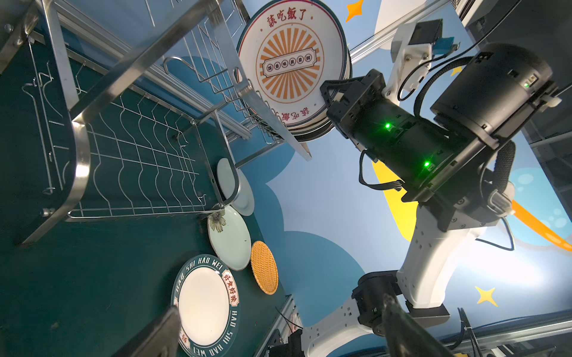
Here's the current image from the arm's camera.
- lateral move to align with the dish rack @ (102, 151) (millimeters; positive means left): +320
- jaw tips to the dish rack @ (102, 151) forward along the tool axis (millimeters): 286
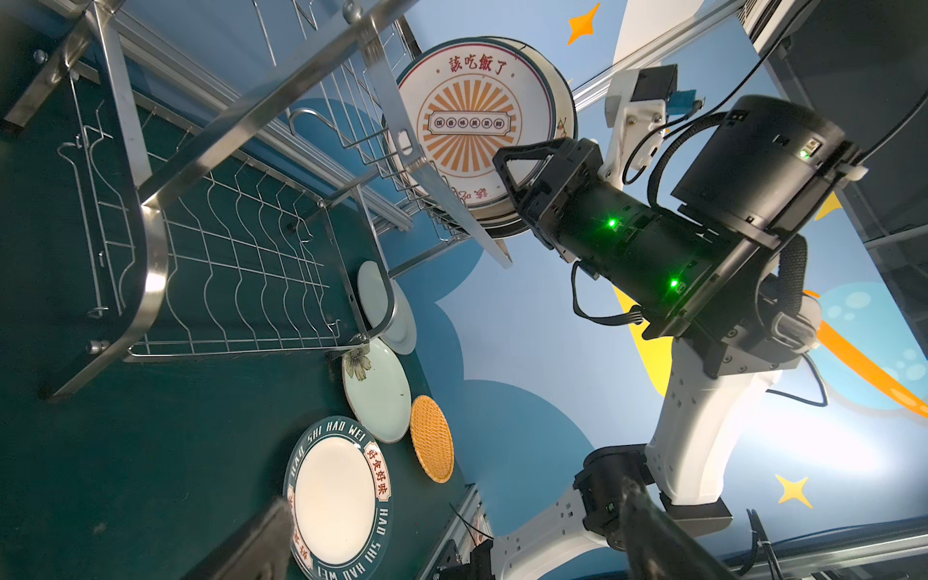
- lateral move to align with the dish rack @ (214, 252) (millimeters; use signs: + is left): +301
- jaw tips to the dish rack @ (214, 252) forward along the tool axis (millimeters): 328
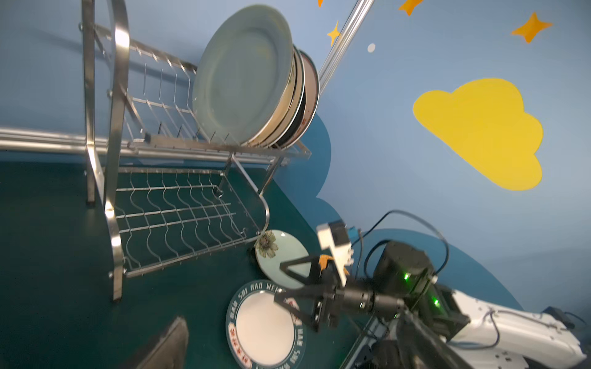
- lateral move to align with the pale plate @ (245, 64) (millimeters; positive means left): +82
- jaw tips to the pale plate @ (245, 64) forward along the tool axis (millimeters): 363
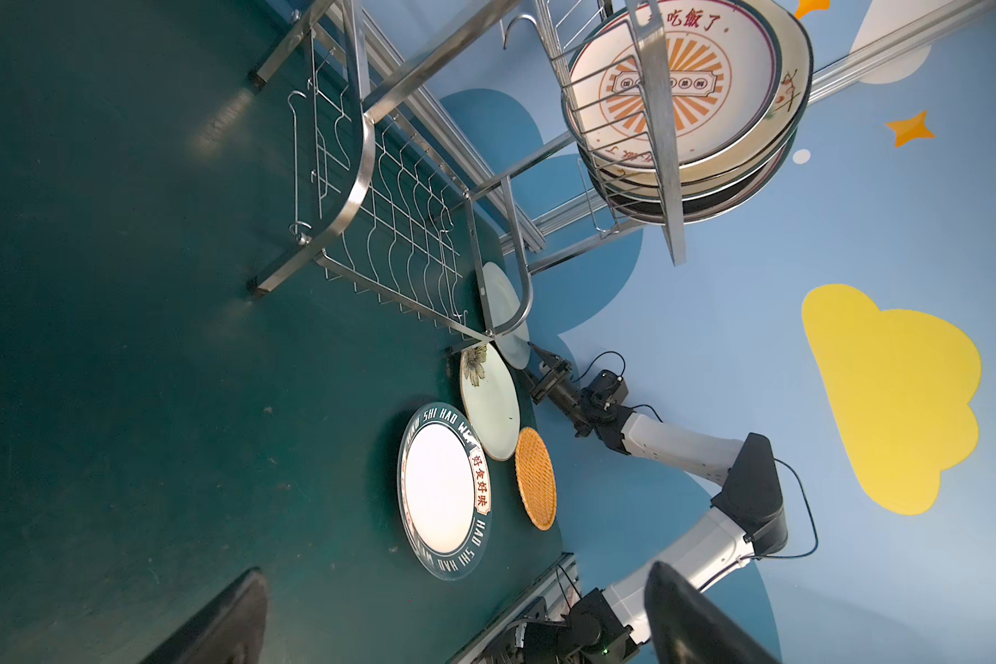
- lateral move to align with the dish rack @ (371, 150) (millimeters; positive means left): +61
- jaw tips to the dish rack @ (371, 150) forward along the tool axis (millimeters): 233
